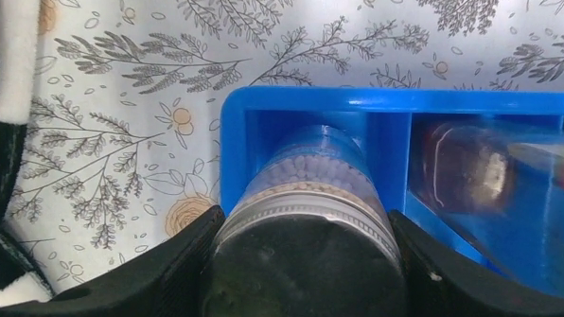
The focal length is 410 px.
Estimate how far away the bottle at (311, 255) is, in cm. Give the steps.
Real span ≈ 4.5 cm
Endpoints: (210, 255), (399, 255)
Span in the image = 399 - 210 = 189 px
Distance = focal length × real span / span in the image = 410 × 4.5 / 189 = 9.8 cm
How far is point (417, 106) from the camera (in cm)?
18.1
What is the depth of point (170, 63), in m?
0.25
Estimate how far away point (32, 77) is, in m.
0.23
